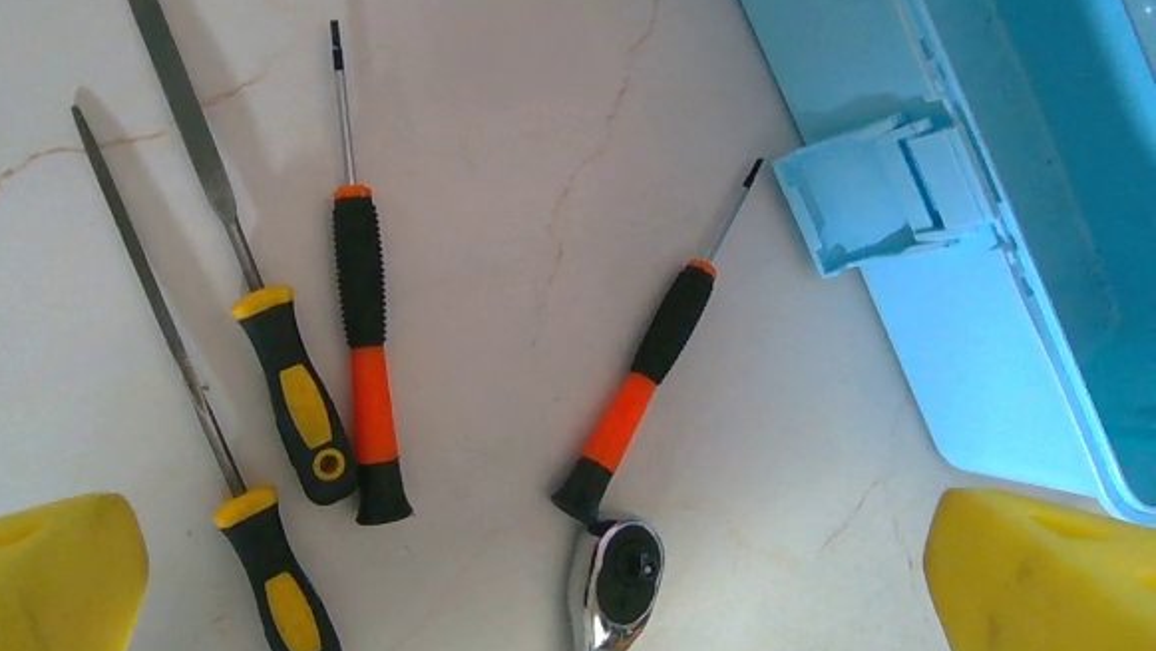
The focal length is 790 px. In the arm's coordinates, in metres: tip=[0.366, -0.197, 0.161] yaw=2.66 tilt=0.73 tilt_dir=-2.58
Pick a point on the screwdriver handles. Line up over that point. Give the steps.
Screwdriver handles: pixel (369, 363)
Going straight down, the gripper lands at: (337, 447)
Offset right in the image ≈ 0.009 m
Offset up in the image ≈ 0.023 m
Image right, in the arm's axes = (cos(yaw), sin(yaw)) = (cos(2.66), sin(2.66)) = (-0.886, 0.463)
Image up, in the arm's axes = (-sin(yaw), cos(yaw)) = (-0.463, -0.886)
Move = offset right × image right + offset up × image up = 0.009 × (-0.886, 0.463) + 0.023 × (-0.463, -0.886) = (-0.019, -0.016) m
Goal = tip + move = (0.366, -0.197) + (-0.019, -0.016) = (0.347, -0.213) m
Length of the move = √((-0.019)² + (-0.016)²) = 0.025 m
Lined up to begin with (within 0.02 m)? 0.025 ≥ 0.02, so no
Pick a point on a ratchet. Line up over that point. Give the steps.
Ratchet: pixel (607, 590)
Going straight down, the gripper lands at: (337, 447)
Offset right in the image ≈ 0.080 m
Offset up in the image ≈ -0.045 m
Image right, in the arm's axes = (cos(yaw), sin(yaw)) = (cos(2.66), sin(2.66)) = (-0.886, 0.463)
Image up, in the arm's axes = (-sin(yaw), cos(yaw)) = (-0.463, -0.886)
Move = offset right × image right + offset up × image up = 0.080 × (-0.886, 0.463) + (-0.045) × (-0.463, -0.886) = (-0.050, 0.077) m
Goal = tip + move = (0.366, -0.197) + (-0.050, 0.077) = (0.316, -0.120) m
Length of the move = √((-0.050)² + 0.077²) = 0.092 m
Lined up to begin with (within 0.02 m)? 0.092 ≥ 0.02, so no
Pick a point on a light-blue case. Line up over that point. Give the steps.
Light-blue case: pixel (816, 6)
Going straight down, the gripper lands at: (337, 447)
Offset right in the image ≈ 0.151 m
Offset up in the image ≈ 0.140 m
Image right, in the arm's axes = (cos(yaw), sin(yaw)) = (cos(2.66), sin(2.66)) = (-0.886, 0.463)
Image up, in the arm's axes = (-sin(yaw), cos(yaw)) = (-0.463, -0.886)
Move = offset right × image right + offset up × image up = 0.151 × (-0.886, 0.463) + 0.140 × (-0.463, -0.886) = (-0.199, -0.054) m
Goal = tip + move = (0.366, -0.197) + (-0.199, -0.054) = (0.167, -0.251) m
Length of the move = √((-0.199)² + (-0.054)²) = 0.206 m
Lined up to begin with (within 0.02 m)? 0.206 ≥ 0.02, so no
